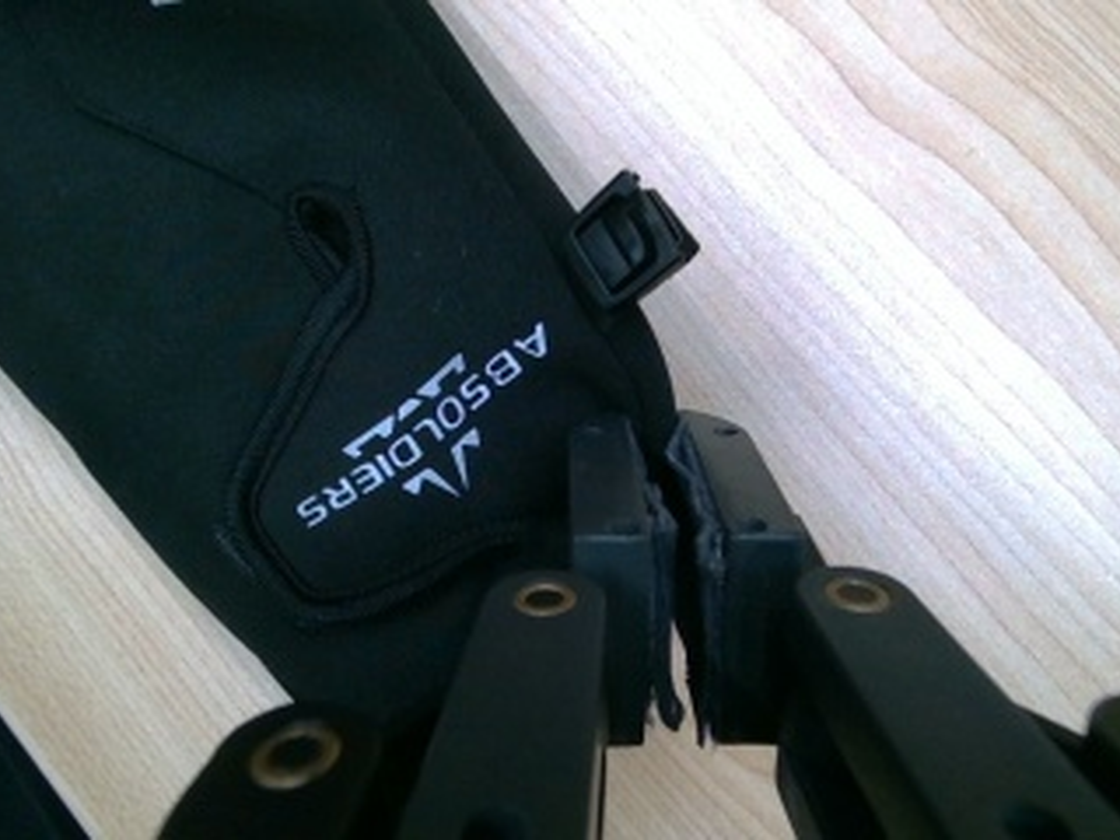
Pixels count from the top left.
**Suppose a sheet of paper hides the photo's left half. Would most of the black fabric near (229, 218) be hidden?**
yes

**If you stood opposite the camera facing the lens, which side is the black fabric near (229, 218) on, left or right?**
right

